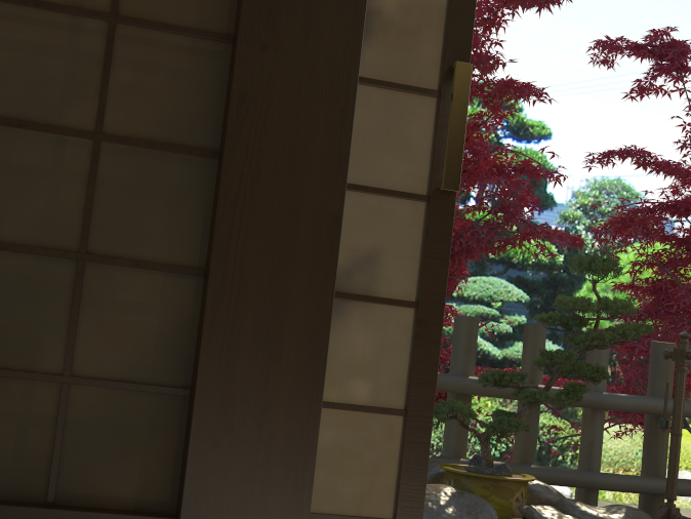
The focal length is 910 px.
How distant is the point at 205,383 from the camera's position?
1.78m

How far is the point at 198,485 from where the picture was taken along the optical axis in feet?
5.75

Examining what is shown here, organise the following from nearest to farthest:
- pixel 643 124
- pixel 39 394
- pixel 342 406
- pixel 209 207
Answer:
pixel 39 394 → pixel 209 207 → pixel 342 406 → pixel 643 124

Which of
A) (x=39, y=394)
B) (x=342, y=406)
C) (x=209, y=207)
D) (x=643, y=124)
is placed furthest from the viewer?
(x=643, y=124)

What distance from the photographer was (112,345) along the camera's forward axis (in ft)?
5.99

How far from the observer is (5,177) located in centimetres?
180

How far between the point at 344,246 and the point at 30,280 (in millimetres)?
698

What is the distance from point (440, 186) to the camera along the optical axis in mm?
2144

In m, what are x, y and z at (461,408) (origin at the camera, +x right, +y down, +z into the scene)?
(0.54, 0.69, 4.22)

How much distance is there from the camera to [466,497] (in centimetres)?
391

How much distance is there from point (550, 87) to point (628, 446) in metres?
3.53

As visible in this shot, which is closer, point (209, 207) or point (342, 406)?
point (209, 207)

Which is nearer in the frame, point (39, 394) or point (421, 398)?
point (39, 394)

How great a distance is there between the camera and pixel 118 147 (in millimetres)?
1865

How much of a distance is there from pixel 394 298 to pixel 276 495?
55cm

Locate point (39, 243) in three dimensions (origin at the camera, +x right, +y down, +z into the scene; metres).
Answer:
(-0.62, -0.03, 1.81)

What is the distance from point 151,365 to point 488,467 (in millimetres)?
2652

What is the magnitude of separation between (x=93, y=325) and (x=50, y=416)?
0.66ft

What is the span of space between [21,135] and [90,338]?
433 mm

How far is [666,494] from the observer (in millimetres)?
4647

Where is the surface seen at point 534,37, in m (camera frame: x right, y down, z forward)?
(1.84, -2.16, 9.10)

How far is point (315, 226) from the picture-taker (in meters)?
1.86

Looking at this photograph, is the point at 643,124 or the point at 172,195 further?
the point at 643,124
